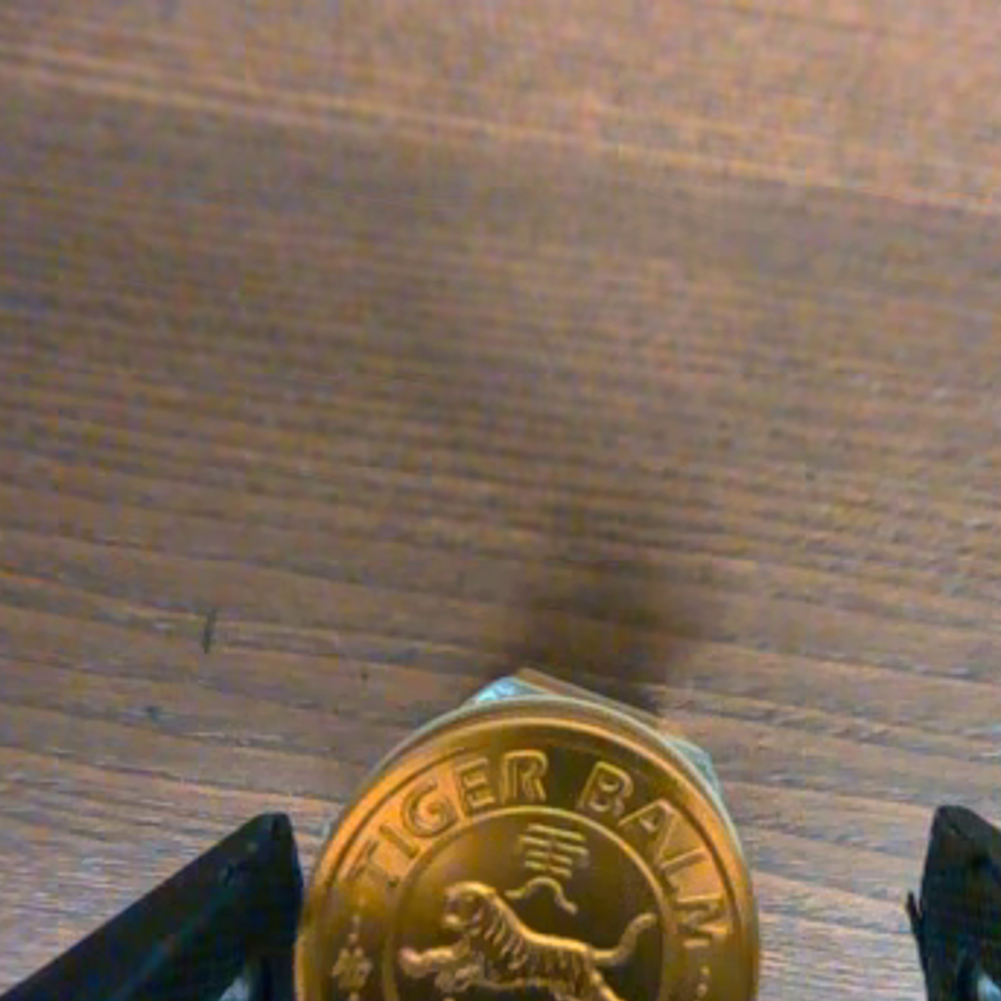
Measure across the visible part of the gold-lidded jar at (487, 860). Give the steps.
Actual size ≈ 3.8 cm
Edges: (319, 860), (742, 860)
Size in pixels = 742 − 319 = 423 px
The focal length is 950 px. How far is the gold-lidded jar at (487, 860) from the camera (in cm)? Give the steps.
Depth = focal length × actual size / size in pixels = 950 × 3.8 / 423 = 8.5 cm
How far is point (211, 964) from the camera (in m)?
0.075
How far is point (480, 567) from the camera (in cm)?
13.5
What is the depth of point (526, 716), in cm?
8.7
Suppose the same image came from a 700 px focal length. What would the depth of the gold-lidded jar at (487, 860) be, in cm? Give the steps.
Depth = focal length × actual size / size in pixels = 700 × 3.8 / 423 = 6.3 cm
